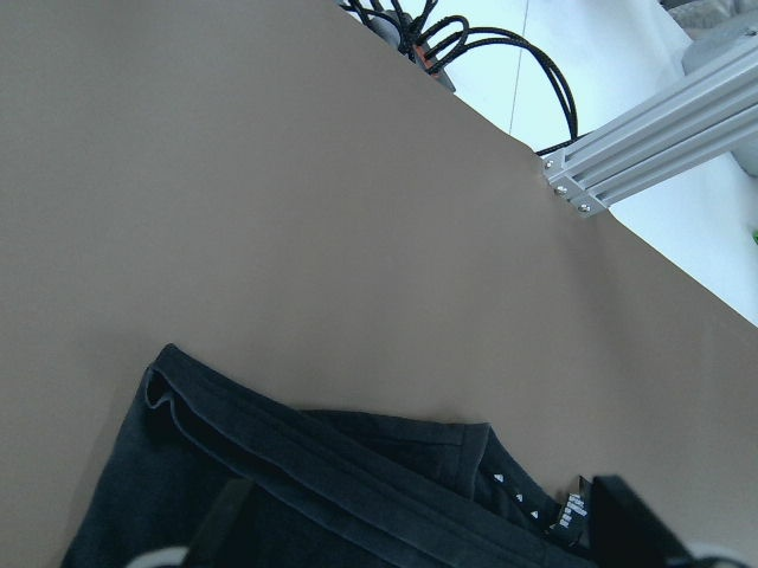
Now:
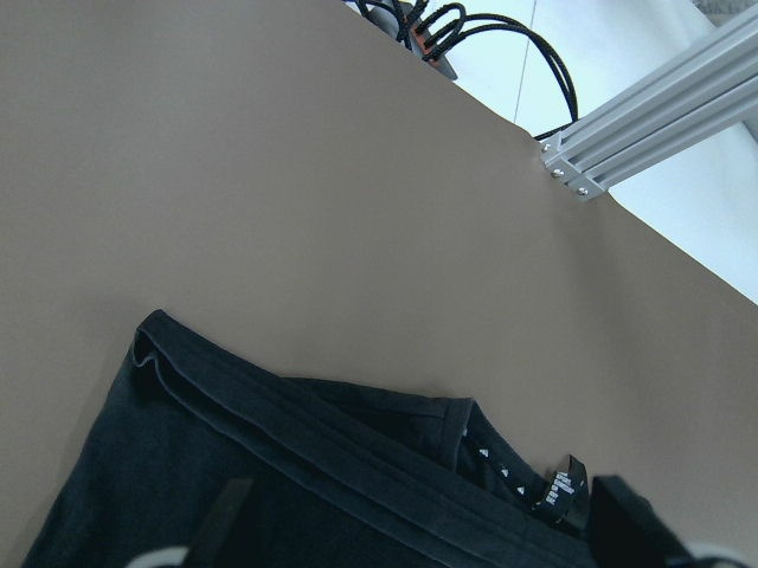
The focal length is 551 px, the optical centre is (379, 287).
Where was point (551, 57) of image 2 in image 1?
[551, 71]
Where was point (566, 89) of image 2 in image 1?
[566, 103]
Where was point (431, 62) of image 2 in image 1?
[433, 74]
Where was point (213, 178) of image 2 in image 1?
[222, 199]
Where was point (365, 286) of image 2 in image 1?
[378, 311]
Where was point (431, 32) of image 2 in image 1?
[431, 44]
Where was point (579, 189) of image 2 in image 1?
[581, 206]
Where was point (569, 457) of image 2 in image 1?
[578, 477]
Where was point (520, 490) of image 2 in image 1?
[534, 514]
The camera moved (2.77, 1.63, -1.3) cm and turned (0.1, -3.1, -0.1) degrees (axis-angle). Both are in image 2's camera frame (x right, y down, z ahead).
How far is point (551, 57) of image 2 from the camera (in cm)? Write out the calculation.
Match in image 1: (551, 71)
Lens distortion: small
Without the rotation = (551, 71) rotated by (-0.1, 3.1, 0.1) degrees = (585, 68)
Disparity in x = 585 - 551 = 34 px
Pixels from centre = 585 - 379 = 206 px
Depth = (focal length × move right - pixels from centre × move ahead) / disparity = (551 × 2.77 - 206 × (-1.3)) / 34 = (1526.27 - (-267.8)) / 34 = 1794.07 / 34 = 52.8 cm
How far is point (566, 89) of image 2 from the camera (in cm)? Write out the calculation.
Match in image 1: (566, 103)
Lens distortion: small
Without the rotation = (566, 103) rotated by (-0.1, 3.1, 0.1) degrees = (600, 101)
Disparity in x = 600 - 566 = 34 px
Pixels from centre = 600 - 379 = 221 px
Depth = (focal length × move right - pixels from centre × move ahead) / disparity = (551 × 2.77 - 221 × (-1.3)) / 34 = (1526.27 - (-287.3)) / 34 = 1813.57 / 34 = 53.3 cm
